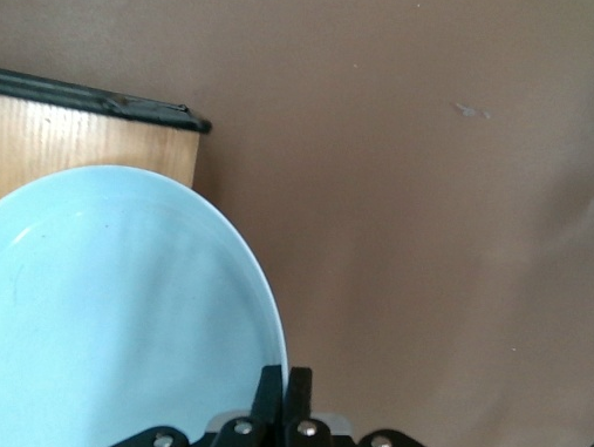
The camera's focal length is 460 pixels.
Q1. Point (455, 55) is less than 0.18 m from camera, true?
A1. no

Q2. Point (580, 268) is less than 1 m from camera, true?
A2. yes

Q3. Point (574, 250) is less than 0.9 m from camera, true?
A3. yes

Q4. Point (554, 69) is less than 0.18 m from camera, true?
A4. no

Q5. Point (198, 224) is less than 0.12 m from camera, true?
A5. no

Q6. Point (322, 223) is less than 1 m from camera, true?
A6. yes

